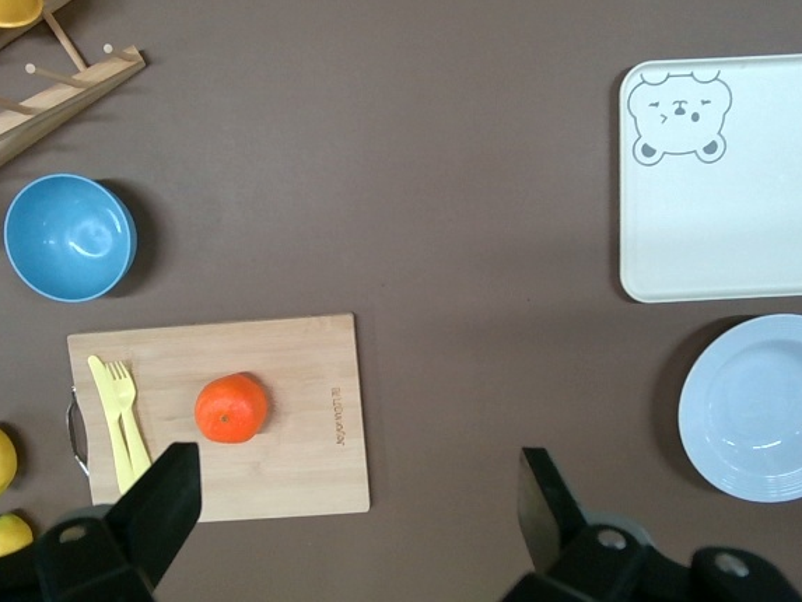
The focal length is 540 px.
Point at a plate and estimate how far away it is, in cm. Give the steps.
Position in the image: (759, 399)
Opposite edges: (758, 318), (758, 500)
Span in pixels = 500 - 318 = 182 px
Physical span ≈ 21.7 cm
Depth = focal length × physical span / span in pixels = 540 × 21.7 / 182 = 64.4 cm
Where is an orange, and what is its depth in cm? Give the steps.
Position in the image: (233, 402)
Opposite edges: (195, 407), (268, 407)
Span in pixels = 268 - 195 = 73 px
Physical span ≈ 7.6 cm
Depth = focal length × physical span / span in pixels = 540 × 7.6 / 73 = 56.2 cm
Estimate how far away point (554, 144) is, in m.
0.604
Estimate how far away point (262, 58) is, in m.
0.594
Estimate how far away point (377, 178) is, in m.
0.609
